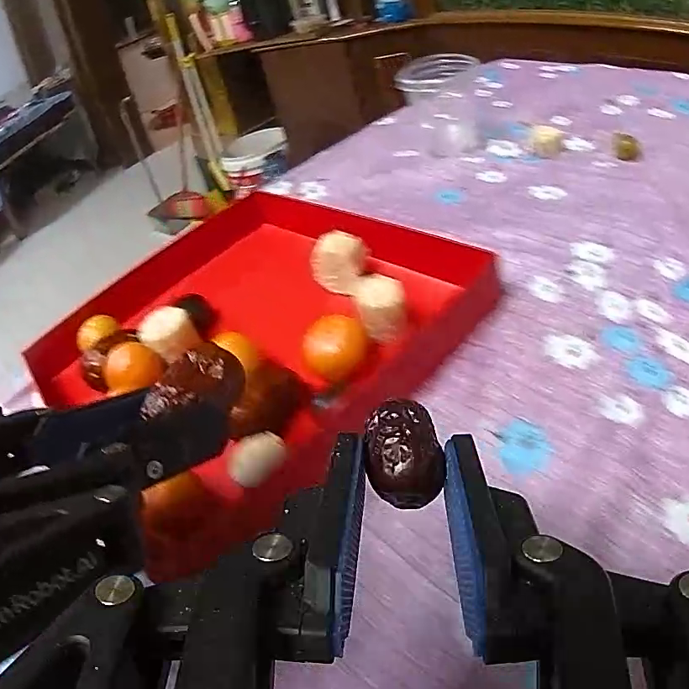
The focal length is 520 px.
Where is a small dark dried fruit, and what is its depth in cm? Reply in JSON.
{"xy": [402, 453], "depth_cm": 11.5}
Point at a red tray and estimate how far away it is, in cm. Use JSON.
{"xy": [244, 260], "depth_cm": 38.9}
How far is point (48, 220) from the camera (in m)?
2.916
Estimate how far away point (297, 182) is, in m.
0.477
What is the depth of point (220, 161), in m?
2.125
